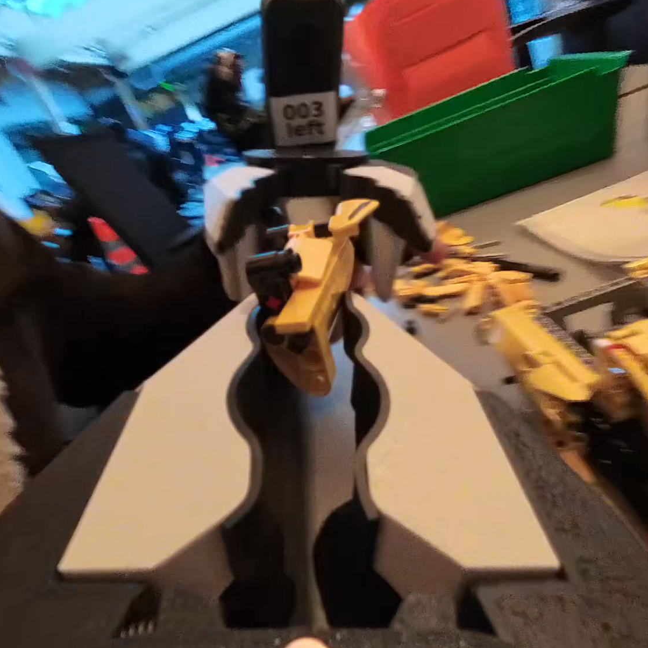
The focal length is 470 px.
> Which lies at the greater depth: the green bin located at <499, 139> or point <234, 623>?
green bin located at <499, 139>
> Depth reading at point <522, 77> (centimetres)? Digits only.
69.9
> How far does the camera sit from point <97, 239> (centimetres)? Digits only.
302.7
